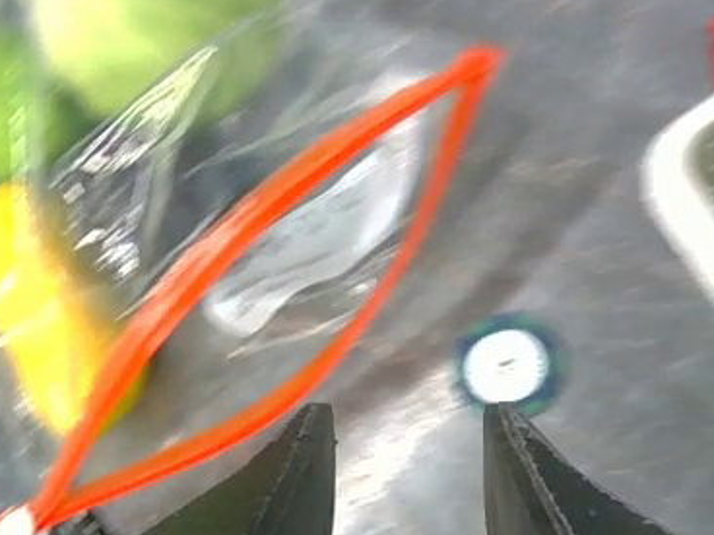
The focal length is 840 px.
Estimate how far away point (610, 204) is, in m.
0.307
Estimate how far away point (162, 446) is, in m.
0.344
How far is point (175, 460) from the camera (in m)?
0.310
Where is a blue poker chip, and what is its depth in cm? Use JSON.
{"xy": [509, 359], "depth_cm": 30.4}
